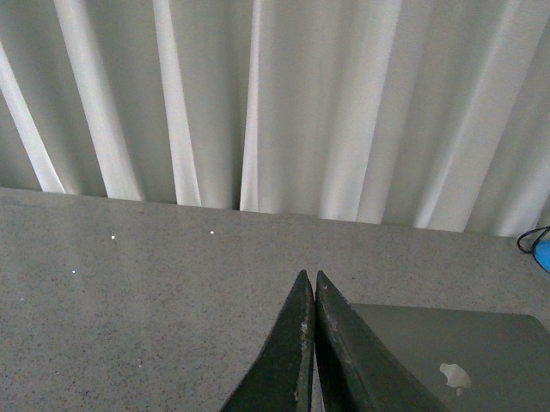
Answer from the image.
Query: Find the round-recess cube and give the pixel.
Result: No round-recess cube in view, so I can't say.
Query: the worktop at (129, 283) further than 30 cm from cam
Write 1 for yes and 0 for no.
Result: 1
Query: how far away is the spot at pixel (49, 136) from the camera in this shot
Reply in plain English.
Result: Estimated at 62.8 cm.
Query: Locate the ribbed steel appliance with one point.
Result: This photo doesn't show any ribbed steel appliance.
